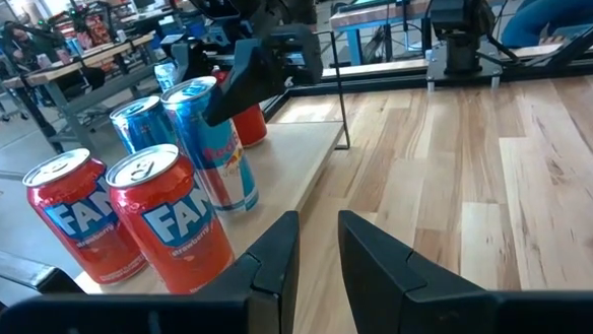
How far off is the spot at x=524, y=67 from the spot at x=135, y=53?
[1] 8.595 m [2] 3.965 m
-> [2]
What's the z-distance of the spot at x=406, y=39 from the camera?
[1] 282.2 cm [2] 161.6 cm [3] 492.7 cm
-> [1]
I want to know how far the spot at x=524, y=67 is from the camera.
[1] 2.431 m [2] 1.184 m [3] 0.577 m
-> [3]
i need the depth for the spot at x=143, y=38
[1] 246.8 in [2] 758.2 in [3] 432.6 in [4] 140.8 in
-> [4]
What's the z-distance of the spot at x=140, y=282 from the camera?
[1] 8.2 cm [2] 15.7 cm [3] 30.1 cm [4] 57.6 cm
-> [3]
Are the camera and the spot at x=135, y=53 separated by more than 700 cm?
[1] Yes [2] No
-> [2]
